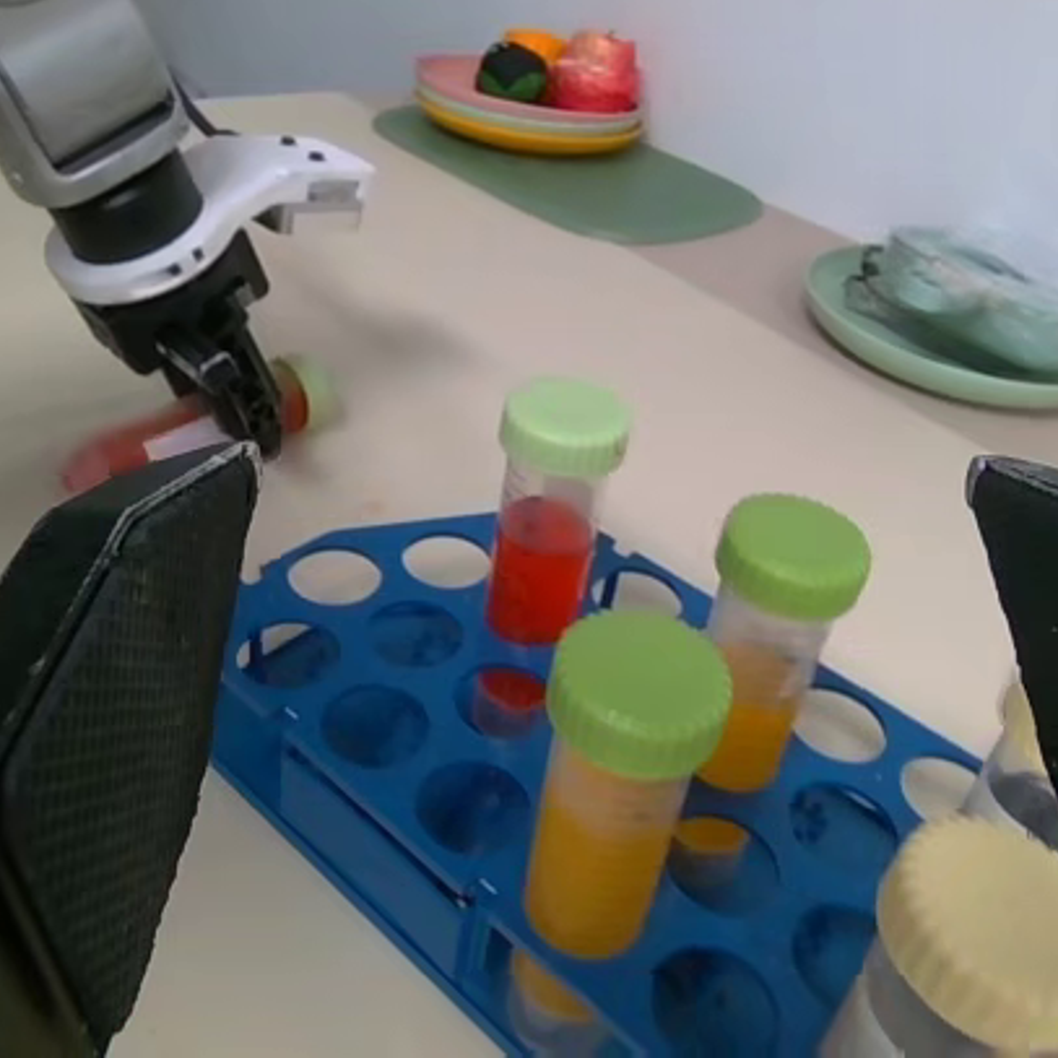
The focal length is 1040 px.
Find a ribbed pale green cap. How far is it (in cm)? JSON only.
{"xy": [638, 687], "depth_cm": 19.1}
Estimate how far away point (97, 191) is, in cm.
31.7
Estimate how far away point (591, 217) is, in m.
0.731
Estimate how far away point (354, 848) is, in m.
0.267
